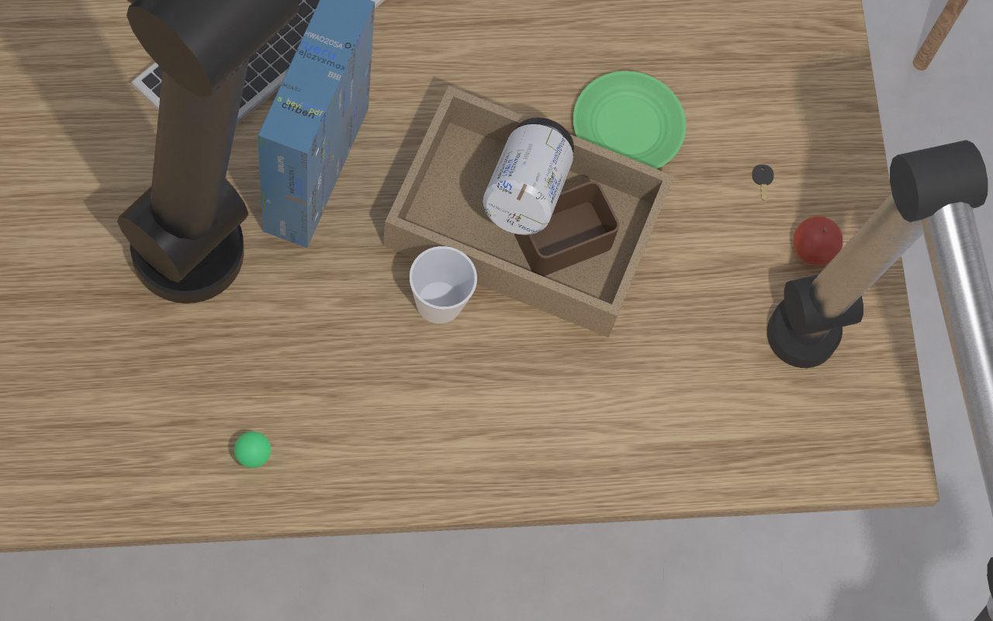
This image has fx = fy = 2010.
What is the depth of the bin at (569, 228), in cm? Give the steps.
Actual span ≈ 12.3 cm
Edges: (522, 251), (611, 208)
Span in pixels = √((611 - 522)² + (251 - 208)²) = 99 px
Depth = focal length · actual span / span in pixels = 2010 · 12.3 / 99 = 249.7 cm
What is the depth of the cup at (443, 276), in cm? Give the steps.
Actual span ≈ 8.8 cm
Edges: (419, 312), (461, 252)
Span in pixels = √((461 - 419)² + (312 - 252)²) = 73 px
Depth = focal length · actual span / span in pixels = 2010 · 8.8 / 73 = 242.3 cm
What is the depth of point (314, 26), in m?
2.272
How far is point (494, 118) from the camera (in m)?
2.486
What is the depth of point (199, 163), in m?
2.056
